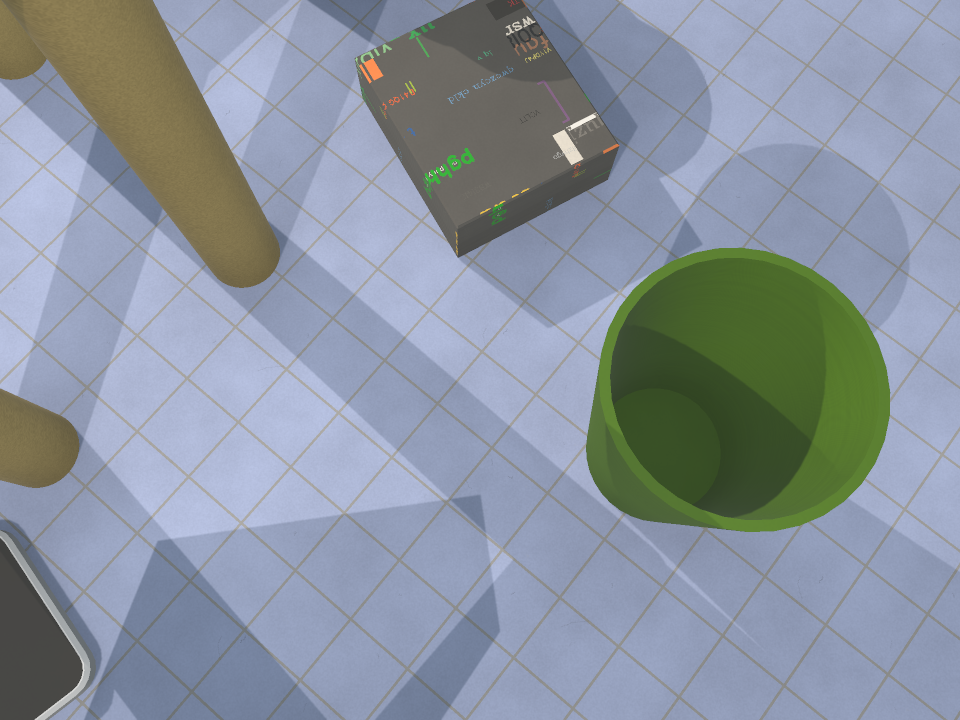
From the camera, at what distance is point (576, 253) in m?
0.366

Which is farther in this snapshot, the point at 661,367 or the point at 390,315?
the point at 390,315

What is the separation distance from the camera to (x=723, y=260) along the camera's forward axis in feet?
0.808

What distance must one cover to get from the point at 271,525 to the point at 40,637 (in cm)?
8.8

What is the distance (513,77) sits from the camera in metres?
0.351

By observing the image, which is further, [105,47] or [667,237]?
[667,237]

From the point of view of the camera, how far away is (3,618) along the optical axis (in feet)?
1.039

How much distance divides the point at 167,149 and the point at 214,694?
19.2 cm

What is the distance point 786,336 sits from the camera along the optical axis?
0.271 metres

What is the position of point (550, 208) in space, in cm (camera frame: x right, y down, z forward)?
(2.9, -6.3, 36.8)

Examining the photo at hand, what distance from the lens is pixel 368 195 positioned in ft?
1.216

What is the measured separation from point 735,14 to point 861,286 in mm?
135

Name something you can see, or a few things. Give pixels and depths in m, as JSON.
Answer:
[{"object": "cup", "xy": [736, 395], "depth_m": 0.317}]

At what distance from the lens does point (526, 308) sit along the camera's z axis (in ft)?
1.178

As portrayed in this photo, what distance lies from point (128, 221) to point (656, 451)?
23.3 centimetres

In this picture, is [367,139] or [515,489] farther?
[367,139]

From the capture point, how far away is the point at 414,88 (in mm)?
349

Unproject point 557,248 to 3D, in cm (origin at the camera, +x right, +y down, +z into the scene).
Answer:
(3.2, -4.6, 36.6)
